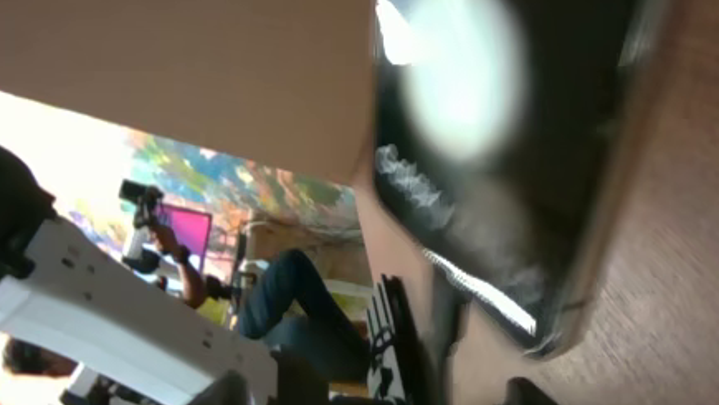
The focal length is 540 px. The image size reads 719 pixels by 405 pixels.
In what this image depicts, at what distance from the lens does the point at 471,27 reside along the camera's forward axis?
0.088m

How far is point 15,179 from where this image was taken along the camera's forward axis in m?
0.317

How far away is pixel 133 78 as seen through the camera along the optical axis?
2.605 ft

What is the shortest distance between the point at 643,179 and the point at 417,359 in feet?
0.958

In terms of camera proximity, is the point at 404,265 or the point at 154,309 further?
the point at 404,265

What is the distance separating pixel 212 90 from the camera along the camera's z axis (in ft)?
2.696

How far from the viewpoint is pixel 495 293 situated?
0.095 meters

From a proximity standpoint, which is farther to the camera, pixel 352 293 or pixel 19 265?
pixel 352 293

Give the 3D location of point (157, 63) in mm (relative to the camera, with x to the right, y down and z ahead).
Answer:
(-292, -202, 791)

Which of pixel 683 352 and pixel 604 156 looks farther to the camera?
pixel 683 352

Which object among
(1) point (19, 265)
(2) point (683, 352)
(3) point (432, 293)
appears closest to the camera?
(2) point (683, 352)

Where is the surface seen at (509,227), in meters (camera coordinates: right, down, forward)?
(0.025, 0.004, 0.088)

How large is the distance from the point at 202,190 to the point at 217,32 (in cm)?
183.1

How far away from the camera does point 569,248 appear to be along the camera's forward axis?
0.256 ft

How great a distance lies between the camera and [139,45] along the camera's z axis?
777 millimetres

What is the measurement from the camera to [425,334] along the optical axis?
0.519 metres

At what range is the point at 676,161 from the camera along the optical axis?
27.7 cm

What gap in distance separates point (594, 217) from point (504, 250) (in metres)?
0.019

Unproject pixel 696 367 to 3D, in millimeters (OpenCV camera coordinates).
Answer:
(156, 76, 240)

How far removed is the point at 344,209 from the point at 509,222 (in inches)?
100.93

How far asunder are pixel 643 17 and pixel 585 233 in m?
0.030

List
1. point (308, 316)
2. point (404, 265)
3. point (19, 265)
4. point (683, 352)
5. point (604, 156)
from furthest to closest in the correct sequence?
point (308, 316) → point (404, 265) → point (19, 265) → point (683, 352) → point (604, 156)

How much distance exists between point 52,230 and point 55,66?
1.800 feet
